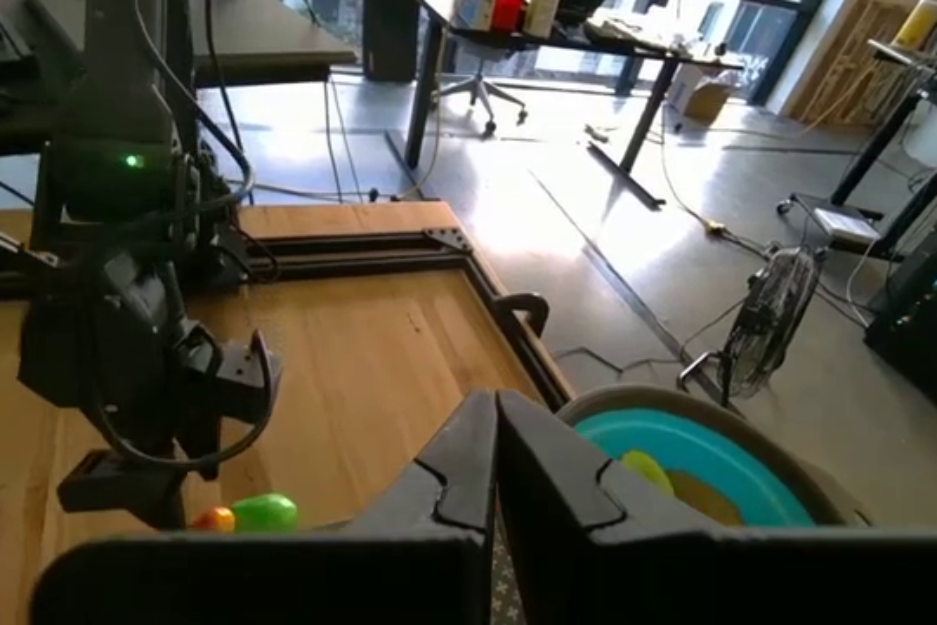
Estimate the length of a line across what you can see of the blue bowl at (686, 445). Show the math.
True size ≈ 14.5 cm
Edges: (601, 412), (810, 517)
Apparent size = √((810 - 601)² + (517 - 412)²) = 234 px
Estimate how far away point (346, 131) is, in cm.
308.0
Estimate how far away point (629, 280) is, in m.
2.572
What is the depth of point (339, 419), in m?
0.583
